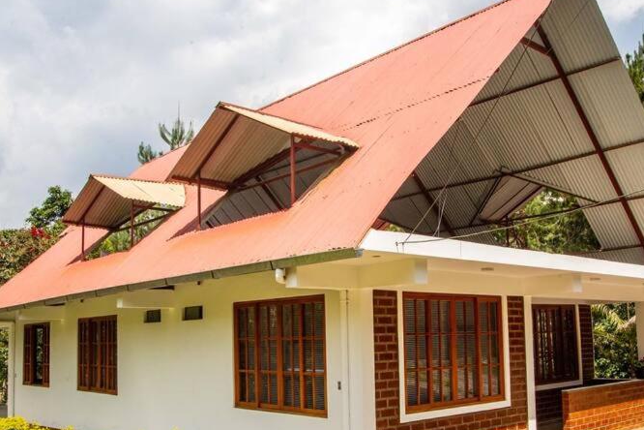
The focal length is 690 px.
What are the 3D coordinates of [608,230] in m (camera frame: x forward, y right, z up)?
(11.26, 4.77, -0.25)

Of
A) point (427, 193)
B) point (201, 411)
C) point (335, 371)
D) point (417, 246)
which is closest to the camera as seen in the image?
point (417, 246)

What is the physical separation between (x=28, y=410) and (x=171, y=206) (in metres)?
6.06

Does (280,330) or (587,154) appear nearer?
(280,330)

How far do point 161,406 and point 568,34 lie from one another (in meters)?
7.54

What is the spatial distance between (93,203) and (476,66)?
7.37 m

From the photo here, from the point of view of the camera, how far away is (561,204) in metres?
22.3

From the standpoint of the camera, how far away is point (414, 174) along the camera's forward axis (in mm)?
12618

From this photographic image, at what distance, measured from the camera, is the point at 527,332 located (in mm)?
9327

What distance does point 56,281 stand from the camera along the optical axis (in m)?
12.5

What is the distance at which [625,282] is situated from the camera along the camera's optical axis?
10.4 m

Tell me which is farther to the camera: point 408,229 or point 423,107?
point 408,229

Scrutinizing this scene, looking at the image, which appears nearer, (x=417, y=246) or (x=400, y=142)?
(x=417, y=246)

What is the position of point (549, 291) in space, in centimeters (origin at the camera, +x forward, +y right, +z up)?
(923, 311, -105)

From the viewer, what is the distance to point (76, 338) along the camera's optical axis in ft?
42.0

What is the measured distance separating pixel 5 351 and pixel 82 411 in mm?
8666

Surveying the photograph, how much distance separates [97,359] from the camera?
12062 millimetres

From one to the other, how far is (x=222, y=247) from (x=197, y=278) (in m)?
0.67

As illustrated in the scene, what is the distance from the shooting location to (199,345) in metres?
9.35

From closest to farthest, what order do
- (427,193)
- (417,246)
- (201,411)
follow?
(417,246) → (201,411) → (427,193)

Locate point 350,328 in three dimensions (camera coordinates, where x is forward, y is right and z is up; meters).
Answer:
(7.25, 0.30, -1.21)

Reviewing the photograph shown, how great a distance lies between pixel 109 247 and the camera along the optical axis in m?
23.3

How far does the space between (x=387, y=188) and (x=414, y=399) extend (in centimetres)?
266
